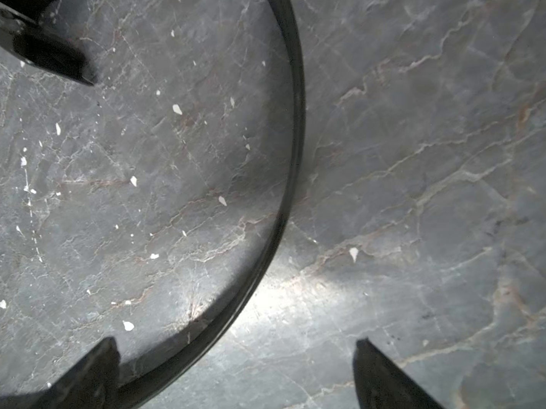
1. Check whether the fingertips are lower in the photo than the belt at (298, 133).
Yes.
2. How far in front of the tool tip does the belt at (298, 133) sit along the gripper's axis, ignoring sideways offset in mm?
79 millimetres more.
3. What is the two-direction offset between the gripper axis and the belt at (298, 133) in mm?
30 millimetres to the right and 57 millimetres up to line up with the belt at (298, 133).
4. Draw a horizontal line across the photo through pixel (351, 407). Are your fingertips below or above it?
The fingertips appear above pixel (351, 407) in the photo.
